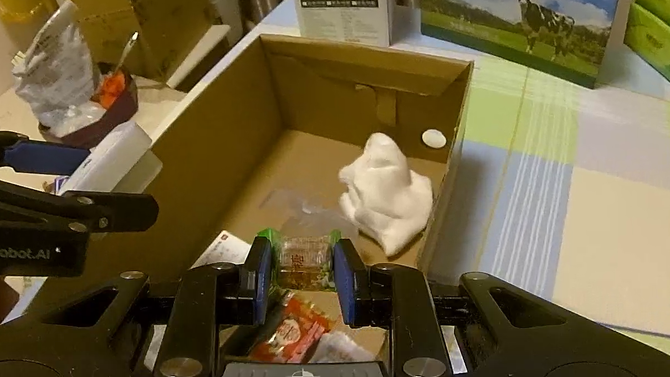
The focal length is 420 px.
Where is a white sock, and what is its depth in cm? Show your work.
Location: (387, 193)
Endpoints: (355, 226), (410, 168)
Size in pixels = √((410 - 355)² + (226 - 168)²) = 80 px
Real size ≈ 7.3 cm
Distance = focal length · real size / size in pixels = 420 · 7.3 / 80 = 38.3 cm
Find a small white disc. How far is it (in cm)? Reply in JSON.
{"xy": [434, 138], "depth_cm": 39.2}
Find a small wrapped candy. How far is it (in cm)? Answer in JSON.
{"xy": [301, 260], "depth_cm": 12.7}
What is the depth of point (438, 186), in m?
0.39
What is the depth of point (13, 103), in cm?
126.5
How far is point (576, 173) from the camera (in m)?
0.37
